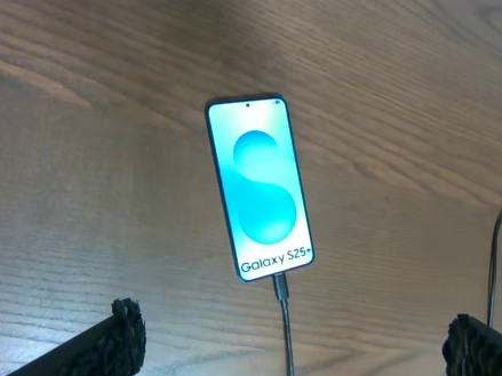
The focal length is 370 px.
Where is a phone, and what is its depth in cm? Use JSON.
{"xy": [248, 119], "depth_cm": 32.5}
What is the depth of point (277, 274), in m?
0.34
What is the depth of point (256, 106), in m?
0.33
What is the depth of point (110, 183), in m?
0.29
